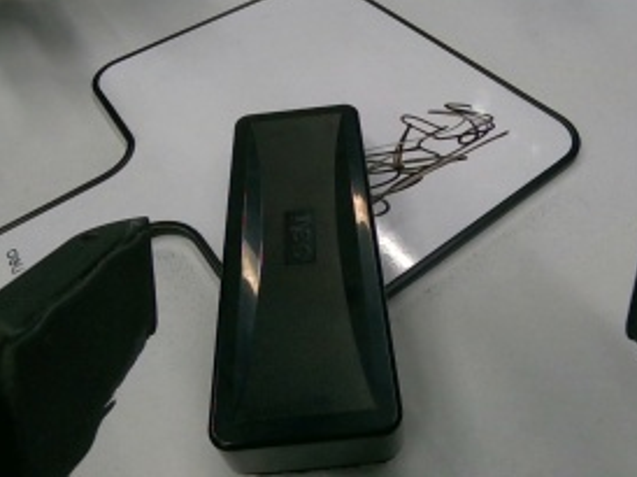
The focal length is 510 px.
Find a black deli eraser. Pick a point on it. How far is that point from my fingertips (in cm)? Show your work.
Where the fingertips would meet: pixel (378, 227), depth ≈ 11.2 cm
Black deli eraser: pixel (308, 396), depth ≈ 13.0 cm
Ahead = object depth − fingertip depth = 13.0 − 11.2 = 1.8 cm
Right of the fingertips ≈ -1.7 cm
Down from the fingertips ≈ 4.5 cm
Straight-line distance = √(ahead² + right² + down²) = √(1.8² + (-1.7)² + 4.5²) = 5.1 cm
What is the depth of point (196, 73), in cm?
27.1
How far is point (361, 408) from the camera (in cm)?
12.7
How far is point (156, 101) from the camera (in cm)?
25.8
